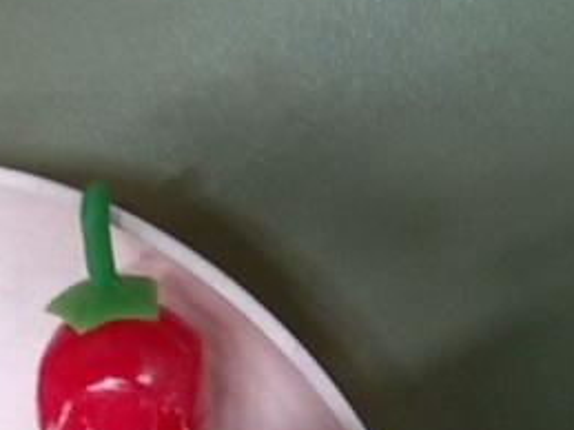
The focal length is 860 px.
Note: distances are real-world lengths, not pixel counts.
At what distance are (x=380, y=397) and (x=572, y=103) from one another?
0.066m

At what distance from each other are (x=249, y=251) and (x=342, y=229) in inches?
0.74

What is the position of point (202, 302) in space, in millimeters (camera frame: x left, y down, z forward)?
(17, 17, 169)

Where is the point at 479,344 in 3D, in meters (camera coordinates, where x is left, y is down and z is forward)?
(-0.037, 0.026, 0.172)

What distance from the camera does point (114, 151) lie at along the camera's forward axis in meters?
0.171

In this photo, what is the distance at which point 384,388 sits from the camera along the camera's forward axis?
17.4 centimetres

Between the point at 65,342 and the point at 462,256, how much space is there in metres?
0.077

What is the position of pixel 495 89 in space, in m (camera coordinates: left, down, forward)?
(-0.036, -0.022, 0.163)

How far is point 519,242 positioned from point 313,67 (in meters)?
0.050

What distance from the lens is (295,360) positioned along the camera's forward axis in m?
0.153

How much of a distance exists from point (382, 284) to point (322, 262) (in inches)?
0.48

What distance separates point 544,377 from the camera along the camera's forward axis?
17.2cm

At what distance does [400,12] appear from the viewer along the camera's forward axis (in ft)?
0.532

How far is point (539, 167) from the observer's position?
0.540 feet

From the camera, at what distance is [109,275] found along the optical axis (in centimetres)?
14.3

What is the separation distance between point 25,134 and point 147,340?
58 millimetres

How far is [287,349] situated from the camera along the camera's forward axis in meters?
0.154

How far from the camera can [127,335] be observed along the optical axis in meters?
0.139
